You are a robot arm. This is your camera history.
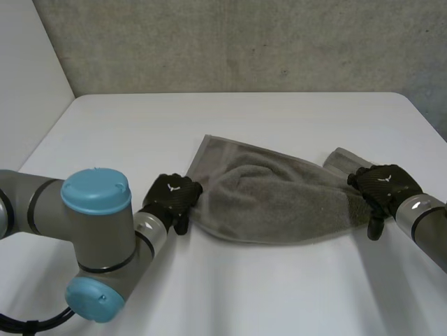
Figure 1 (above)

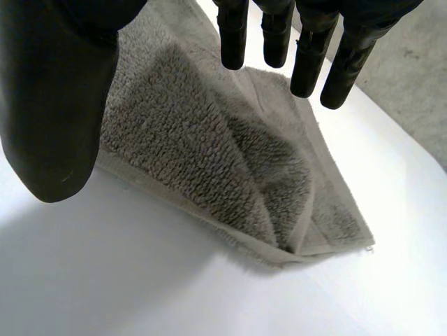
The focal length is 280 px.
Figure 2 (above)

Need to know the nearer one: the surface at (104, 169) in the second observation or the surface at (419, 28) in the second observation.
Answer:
The surface at (104, 169) in the second observation
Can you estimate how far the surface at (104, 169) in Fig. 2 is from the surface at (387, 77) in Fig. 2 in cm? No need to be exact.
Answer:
62 centimetres
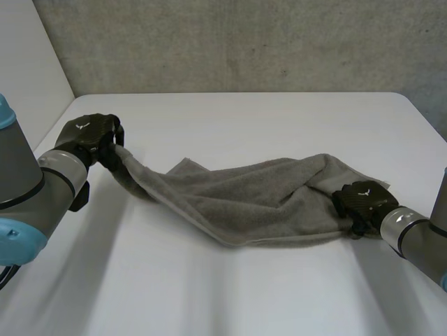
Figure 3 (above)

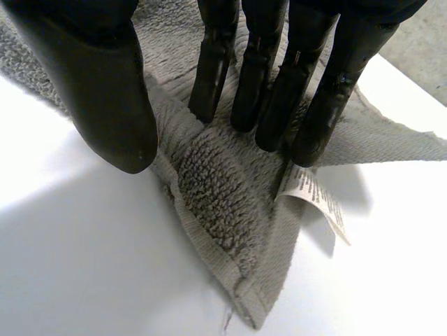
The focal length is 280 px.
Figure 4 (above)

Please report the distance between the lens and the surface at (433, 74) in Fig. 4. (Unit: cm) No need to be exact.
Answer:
52 centimetres
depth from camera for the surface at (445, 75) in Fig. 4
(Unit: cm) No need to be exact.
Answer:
51 centimetres
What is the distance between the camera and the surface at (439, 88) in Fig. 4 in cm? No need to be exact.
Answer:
53 centimetres
